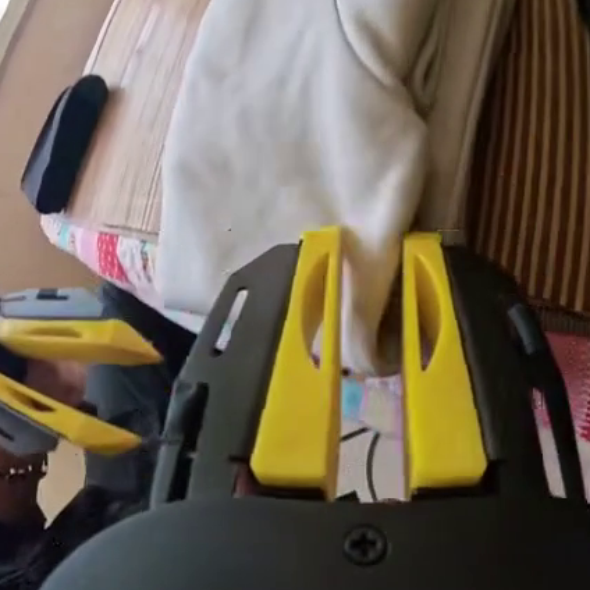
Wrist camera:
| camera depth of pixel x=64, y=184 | 0.97m. |
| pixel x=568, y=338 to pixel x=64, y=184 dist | 1.17m. |
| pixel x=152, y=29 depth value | 0.78m. |
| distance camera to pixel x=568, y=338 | 0.20m. |
